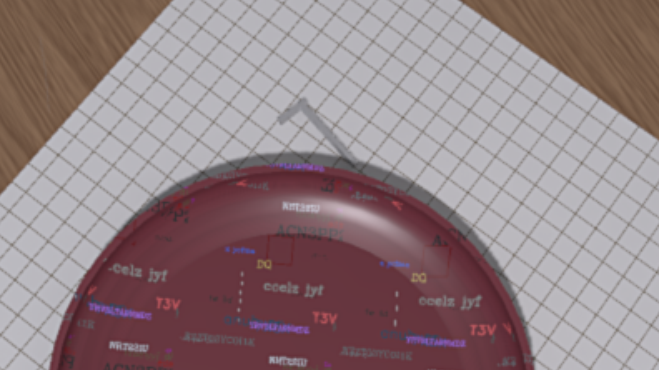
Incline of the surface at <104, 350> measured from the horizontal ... 20 degrees
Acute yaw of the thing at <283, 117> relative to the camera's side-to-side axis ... 49 degrees
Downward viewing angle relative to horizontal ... 71 degrees
